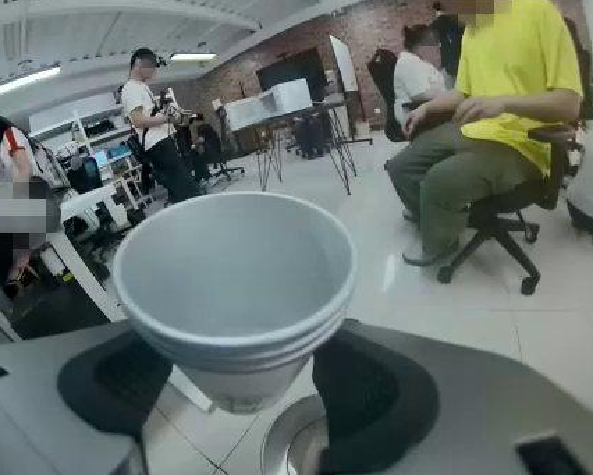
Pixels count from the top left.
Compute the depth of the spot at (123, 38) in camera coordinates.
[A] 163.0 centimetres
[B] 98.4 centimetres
A
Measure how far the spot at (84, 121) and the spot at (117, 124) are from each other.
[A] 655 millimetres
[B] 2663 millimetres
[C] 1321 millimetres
A
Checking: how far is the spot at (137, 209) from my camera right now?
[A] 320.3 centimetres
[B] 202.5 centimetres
B
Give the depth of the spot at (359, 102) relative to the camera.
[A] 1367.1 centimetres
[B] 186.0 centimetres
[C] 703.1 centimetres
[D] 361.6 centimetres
D
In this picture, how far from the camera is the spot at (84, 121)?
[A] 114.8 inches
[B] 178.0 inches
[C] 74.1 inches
C
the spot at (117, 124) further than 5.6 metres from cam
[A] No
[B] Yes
A
